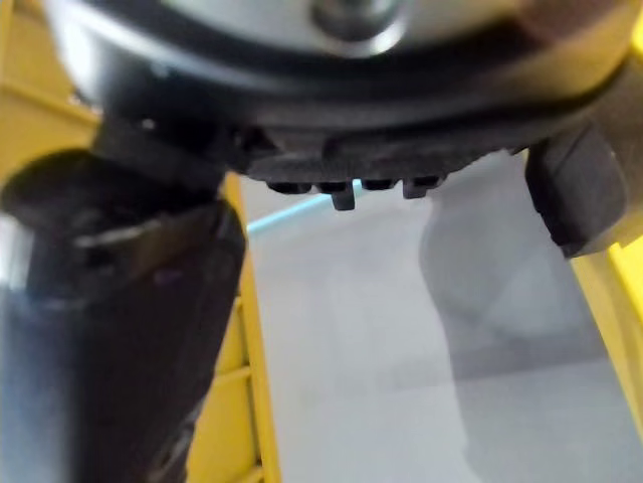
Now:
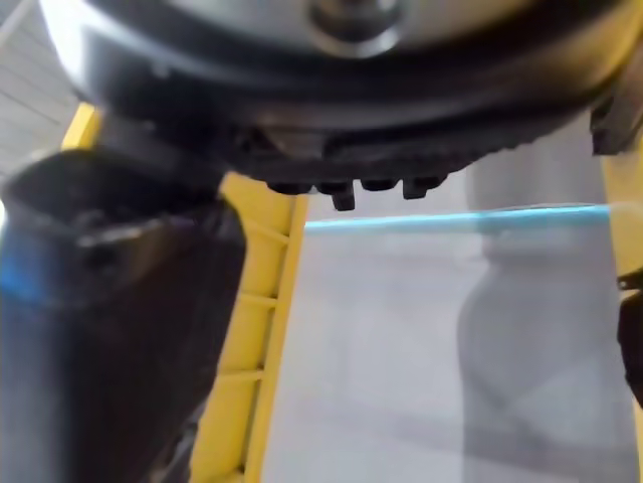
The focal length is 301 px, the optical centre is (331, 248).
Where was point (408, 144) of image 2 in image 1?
on the gripper
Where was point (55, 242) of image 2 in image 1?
on the gripper
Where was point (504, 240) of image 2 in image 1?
hidden
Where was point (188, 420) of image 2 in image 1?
on the gripper
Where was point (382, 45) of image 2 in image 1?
moved
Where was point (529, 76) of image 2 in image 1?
on the gripper
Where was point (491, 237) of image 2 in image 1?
hidden
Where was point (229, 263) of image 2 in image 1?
on the gripper
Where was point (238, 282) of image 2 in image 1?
on the gripper
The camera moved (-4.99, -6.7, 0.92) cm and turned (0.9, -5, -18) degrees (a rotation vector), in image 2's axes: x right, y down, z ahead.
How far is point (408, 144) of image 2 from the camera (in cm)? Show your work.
In image 1: it moves with the camera, so can't triangulate
Estimated depth ≈ 6.1 cm
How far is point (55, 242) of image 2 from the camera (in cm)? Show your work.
In image 1: it moves with the camera, so can't triangulate
Estimated depth ≈ 3.9 cm
